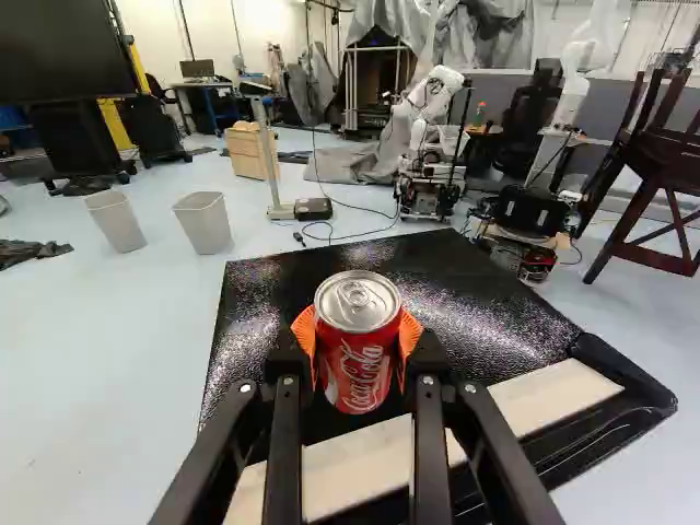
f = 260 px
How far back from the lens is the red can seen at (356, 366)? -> ~17.7 centimeters
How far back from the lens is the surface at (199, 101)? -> ~564.9 centimeters
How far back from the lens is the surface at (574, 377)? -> ~28.6 centimeters
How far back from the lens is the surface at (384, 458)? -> ~22.7 centimeters
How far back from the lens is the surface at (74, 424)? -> ~94.0 centimeters
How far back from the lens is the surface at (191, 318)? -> ~140.5 centimeters
